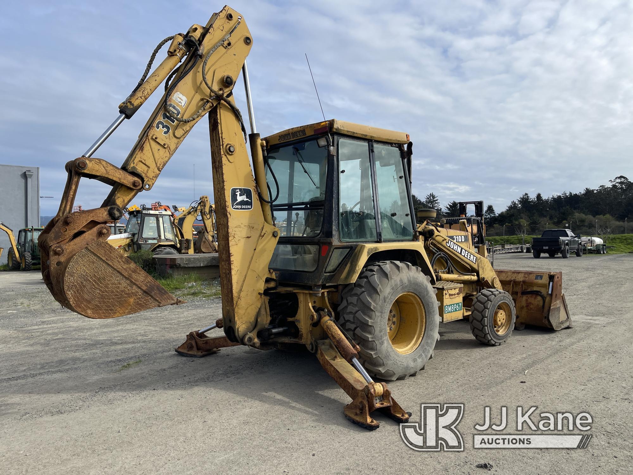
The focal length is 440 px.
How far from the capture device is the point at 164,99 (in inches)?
156

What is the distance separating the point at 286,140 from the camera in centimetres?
484

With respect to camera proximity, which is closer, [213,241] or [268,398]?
[268,398]

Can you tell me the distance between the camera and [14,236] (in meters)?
25.9

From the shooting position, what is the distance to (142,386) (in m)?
4.54

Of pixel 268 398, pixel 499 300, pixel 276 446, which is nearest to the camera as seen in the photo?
pixel 276 446

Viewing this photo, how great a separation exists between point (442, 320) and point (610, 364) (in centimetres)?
188

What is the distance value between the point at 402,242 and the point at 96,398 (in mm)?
3549

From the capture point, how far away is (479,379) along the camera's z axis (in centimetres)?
464

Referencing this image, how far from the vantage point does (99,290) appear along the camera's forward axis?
348cm

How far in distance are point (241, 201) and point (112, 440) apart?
2274mm

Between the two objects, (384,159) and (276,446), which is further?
(384,159)

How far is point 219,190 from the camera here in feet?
14.0

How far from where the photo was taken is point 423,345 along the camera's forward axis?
4809 mm

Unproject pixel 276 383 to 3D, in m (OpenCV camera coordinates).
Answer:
(-0.42, 1.52, 4.59)

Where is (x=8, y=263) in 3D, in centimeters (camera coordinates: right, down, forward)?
(-1706, 143, 2453)

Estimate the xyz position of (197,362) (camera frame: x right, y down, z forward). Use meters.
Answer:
(-1.45, 1.52, 5.39)

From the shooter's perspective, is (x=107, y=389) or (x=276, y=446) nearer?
(x=276, y=446)

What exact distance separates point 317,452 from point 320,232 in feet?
6.85

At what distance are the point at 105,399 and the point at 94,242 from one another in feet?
5.53

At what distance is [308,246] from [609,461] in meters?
2.99

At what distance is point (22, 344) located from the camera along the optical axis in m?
6.78

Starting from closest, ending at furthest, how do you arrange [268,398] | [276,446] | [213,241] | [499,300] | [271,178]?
[276,446], [268,398], [271,178], [499,300], [213,241]
